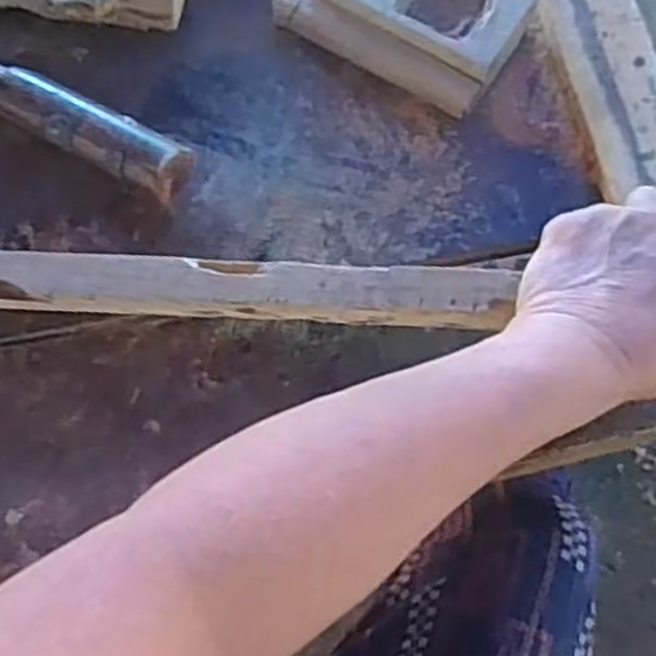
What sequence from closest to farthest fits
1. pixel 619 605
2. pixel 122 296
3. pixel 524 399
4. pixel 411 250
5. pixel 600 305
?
pixel 524 399 → pixel 600 305 → pixel 122 296 → pixel 411 250 → pixel 619 605

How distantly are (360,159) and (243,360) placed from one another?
12.9 cm

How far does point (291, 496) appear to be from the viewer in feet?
0.853

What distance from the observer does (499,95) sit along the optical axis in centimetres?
47.5

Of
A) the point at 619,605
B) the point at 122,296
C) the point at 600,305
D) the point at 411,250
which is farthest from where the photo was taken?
the point at 619,605

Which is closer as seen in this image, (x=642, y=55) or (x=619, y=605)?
(x=642, y=55)

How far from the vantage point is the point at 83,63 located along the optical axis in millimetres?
481

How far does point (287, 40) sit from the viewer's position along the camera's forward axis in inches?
19.21

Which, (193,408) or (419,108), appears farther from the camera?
(419,108)

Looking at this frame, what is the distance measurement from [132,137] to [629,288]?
0.825 ft

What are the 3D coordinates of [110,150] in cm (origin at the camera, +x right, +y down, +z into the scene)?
(-11.1, -9.1, 42.9)

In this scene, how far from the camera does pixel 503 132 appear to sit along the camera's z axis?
47.0 centimetres

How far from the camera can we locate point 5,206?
461 millimetres

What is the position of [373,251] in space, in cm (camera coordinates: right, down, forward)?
(2.4, -4.1, 45.3)

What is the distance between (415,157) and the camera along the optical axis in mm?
465

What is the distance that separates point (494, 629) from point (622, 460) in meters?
0.695

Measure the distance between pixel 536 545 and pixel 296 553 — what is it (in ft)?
0.924

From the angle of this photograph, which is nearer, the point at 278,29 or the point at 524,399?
the point at 524,399

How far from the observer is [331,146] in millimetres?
468

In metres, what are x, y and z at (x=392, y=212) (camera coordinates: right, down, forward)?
(0.034, -0.062, 0.457)

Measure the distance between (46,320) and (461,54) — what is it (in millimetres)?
259

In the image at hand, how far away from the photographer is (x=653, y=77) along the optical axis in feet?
1.535

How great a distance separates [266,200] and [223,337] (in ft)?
0.262
